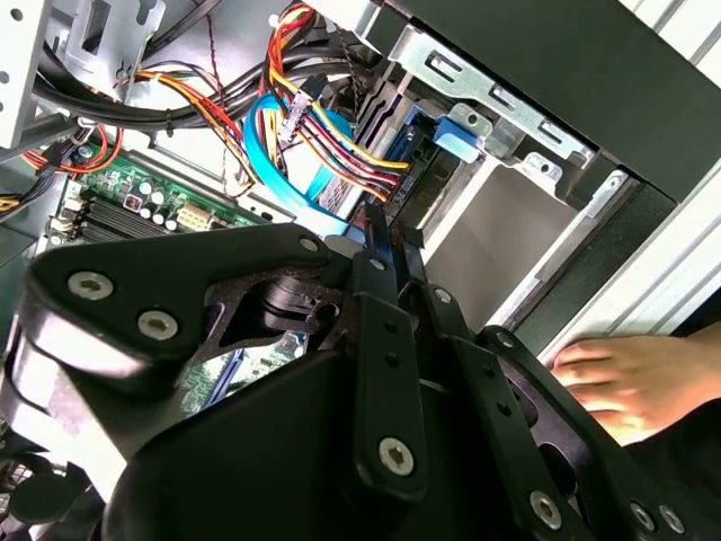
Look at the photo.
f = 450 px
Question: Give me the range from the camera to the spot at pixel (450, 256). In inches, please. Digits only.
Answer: 12.2

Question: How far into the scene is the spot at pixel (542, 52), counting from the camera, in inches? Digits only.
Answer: 5.5

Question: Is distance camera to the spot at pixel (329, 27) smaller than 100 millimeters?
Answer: Nope.

